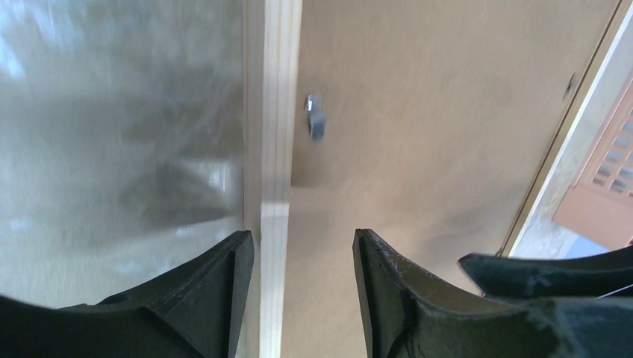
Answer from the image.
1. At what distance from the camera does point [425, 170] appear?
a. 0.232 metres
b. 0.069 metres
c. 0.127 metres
a. 0.232 metres
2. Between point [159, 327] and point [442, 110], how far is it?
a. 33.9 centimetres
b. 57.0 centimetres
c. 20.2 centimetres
c. 20.2 centimetres
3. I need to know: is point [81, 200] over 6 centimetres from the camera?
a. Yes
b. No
a. Yes
